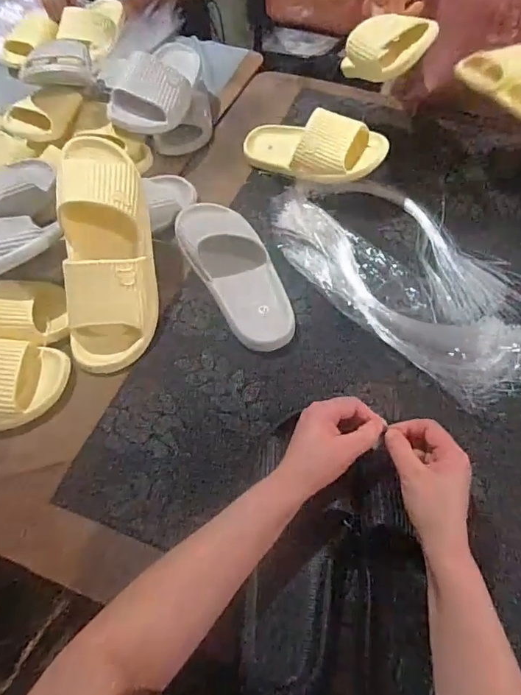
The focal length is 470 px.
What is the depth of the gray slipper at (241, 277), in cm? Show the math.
Edges: (194, 204), (284, 346)
Physical span across the view: about 23.8 cm
Span in the image = sqrt((284 - 194)^2 + (346 - 204)^2) = 168 px
Distance from the camera = focal length * physical span / span in the image = 470 * 23.8 / 168 = 66.6 cm
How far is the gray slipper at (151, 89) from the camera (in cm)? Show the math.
Edges: (108, 94), (193, 94)
Physical span across the view: about 15.0 cm
Span in the image = 193 - 108 = 85 px
Distance from the camera = focal length * physical span / span in the image = 470 * 15.0 / 85 = 82.9 cm
